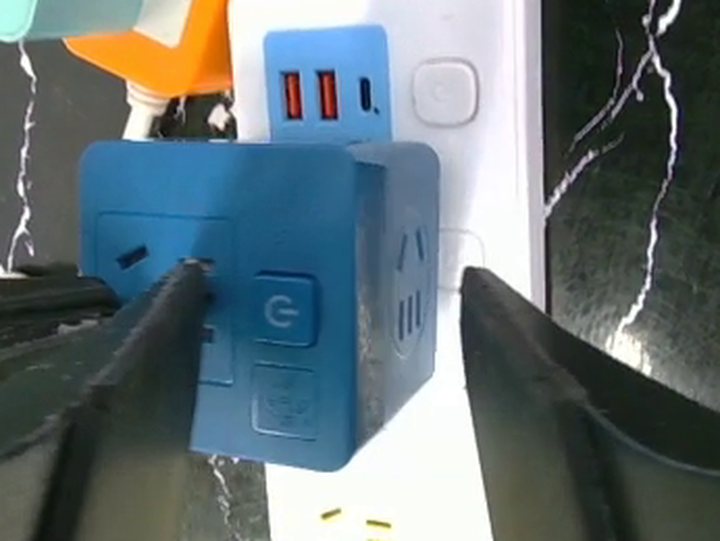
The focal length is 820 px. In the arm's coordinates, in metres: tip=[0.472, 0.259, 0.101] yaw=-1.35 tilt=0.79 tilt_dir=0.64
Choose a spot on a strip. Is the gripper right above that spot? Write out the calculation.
Strip: at (483, 48)
Going straight down, the gripper lands at: (331, 287)
Gap right in the picture ≈ 0.014 m
Gap up in the picture ≈ 0.043 m
Picture right, in the arm's axes = (cos(yaw), sin(yaw)) = (cos(-1.35), sin(-1.35)) = (0.219, -0.976)
Picture up, in the arm's axes = (-sin(yaw), cos(yaw)) = (0.976, 0.219)
Move = gap right × picture right + gap up × picture up = 0.014 × (0.219, -0.976) + 0.043 × (0.976, 0.219) = (0.045, -0.004) m
Target = tip + move = (0.472, 0.259) + (0.045, -0.004) = (0.517, 0.255) m
Length of the move = √(0.045² + (-0.004)²) = 0.045 m
Lined up (within 0.02 m)? 0.045 ≥ 0.02, so no
